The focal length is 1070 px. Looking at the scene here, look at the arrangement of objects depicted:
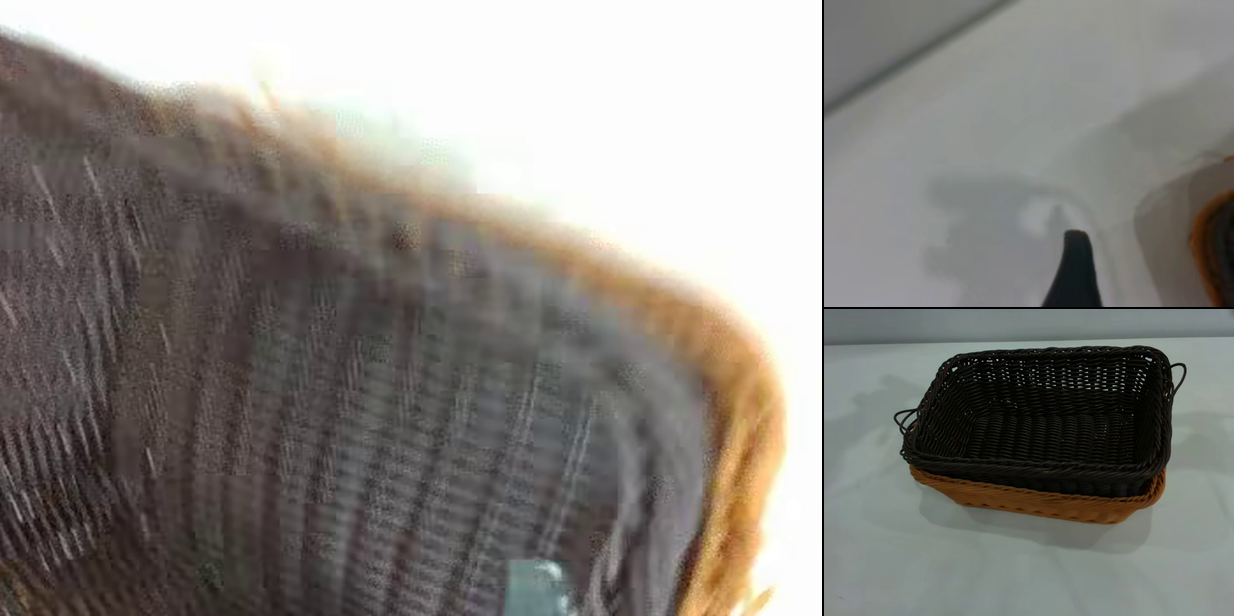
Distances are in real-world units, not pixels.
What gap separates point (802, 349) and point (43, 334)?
0.30 m

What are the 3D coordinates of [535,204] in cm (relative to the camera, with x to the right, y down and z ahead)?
(4.6, -3.8, 39.4)

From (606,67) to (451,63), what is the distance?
0.06 m

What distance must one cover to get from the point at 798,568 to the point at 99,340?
0.965 feet

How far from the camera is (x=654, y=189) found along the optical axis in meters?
0.38

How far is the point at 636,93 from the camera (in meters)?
0.38

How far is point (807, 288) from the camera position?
36.0 centimetres

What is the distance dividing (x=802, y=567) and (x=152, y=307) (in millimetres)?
277

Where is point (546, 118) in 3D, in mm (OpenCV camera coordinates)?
(49, -68, 390)

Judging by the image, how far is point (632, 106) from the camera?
1.239 feet

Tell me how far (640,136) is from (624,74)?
0.02 meters

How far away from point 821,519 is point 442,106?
0.20m

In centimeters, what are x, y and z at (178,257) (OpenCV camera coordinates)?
(-9.8, -2.1, 45.2)

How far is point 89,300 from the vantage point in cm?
45.7

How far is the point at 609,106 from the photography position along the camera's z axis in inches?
14.99

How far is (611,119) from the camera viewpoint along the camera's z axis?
0.38 metres

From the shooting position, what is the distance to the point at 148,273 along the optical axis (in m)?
0.46

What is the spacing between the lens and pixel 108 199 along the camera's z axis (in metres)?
0.45
